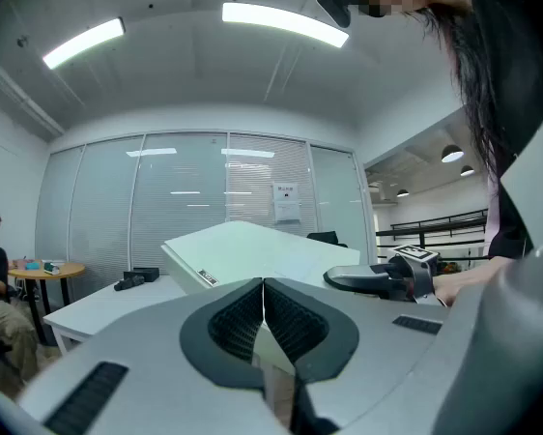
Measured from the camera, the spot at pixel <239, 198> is 147 centimetres away.
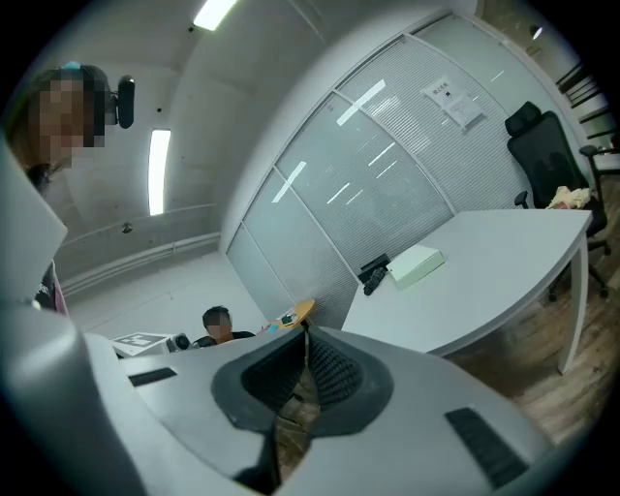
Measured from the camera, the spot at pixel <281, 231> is 181 centimetres away.
